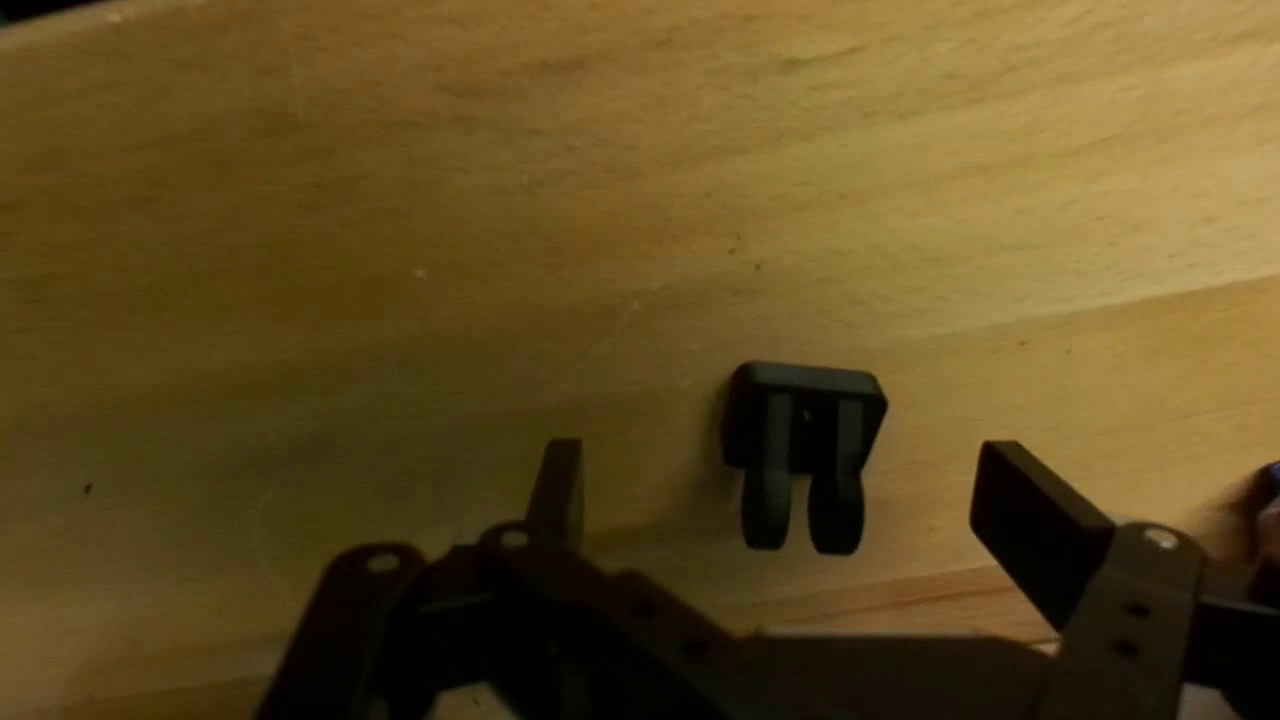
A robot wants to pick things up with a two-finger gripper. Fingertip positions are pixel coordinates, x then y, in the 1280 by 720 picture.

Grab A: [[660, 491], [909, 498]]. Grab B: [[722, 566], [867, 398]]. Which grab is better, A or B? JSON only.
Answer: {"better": "A", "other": "slips"}

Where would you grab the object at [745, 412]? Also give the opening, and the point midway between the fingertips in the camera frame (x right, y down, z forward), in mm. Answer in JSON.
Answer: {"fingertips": [[661, 449], [921, 458]], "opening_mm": 73, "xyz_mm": [41, 25, 205]}

